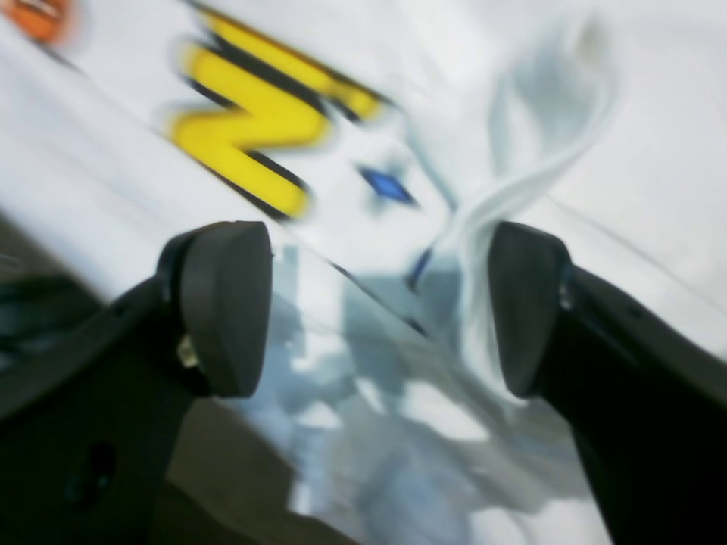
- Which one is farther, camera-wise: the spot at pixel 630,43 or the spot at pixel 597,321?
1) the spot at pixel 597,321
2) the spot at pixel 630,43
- 2
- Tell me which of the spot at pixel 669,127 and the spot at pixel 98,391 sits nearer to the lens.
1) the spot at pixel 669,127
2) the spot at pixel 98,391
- 2
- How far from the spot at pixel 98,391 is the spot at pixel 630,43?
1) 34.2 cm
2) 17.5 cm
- 2
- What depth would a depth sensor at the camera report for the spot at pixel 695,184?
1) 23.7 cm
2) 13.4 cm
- 2
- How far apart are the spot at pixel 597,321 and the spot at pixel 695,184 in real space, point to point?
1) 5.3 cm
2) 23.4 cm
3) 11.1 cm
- 3
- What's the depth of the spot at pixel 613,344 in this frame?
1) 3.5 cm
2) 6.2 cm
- 2
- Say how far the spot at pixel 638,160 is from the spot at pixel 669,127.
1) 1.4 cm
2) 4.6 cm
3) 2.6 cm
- 1
